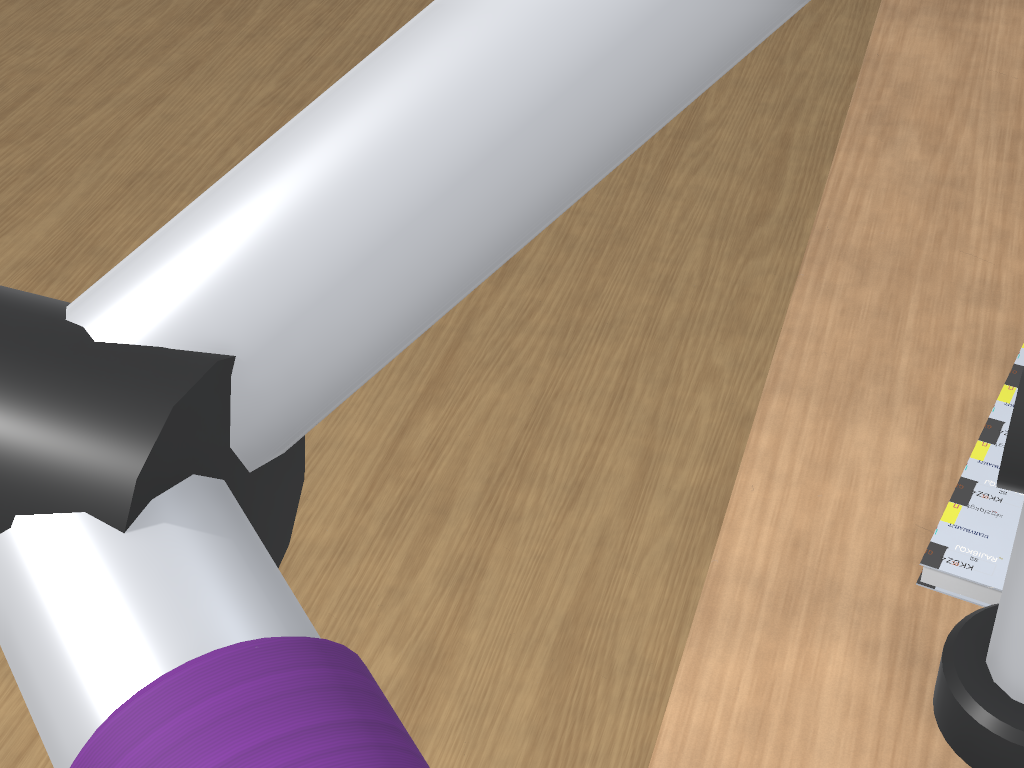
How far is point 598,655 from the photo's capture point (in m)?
1.762

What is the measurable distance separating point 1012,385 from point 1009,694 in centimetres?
24.1

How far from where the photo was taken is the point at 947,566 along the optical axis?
70.8cm

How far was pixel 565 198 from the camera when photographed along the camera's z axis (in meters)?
0.299

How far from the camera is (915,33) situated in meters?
1.189

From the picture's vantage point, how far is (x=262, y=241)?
27.9 centimetres

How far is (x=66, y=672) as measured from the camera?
24.6 cm

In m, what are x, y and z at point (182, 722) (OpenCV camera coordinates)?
(-0.049, 0.051, 0.227)

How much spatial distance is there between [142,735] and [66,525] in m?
0.047

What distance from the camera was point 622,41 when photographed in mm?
287

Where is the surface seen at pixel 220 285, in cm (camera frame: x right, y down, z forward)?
(-5.3, -1.8, 27.8)

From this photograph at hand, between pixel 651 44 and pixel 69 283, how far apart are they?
224.6 cm

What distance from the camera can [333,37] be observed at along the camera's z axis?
310.1cm

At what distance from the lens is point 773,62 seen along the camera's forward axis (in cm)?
295.3

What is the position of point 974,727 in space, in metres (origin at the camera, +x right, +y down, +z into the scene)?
(0.188, 0.140, 0.618)

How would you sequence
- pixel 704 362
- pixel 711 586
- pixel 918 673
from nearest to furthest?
pixel 918 673 → pixel 711 586 → pixel 704 362

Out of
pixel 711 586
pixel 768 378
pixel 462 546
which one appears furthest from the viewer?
pixel 462 546

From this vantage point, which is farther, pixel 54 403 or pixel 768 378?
pixel 768 378

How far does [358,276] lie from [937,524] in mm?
535

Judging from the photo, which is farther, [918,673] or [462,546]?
[462,546]

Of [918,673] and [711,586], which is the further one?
[711,586]

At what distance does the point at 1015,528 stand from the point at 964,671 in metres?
0.121

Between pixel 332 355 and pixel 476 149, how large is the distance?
0.047 metres
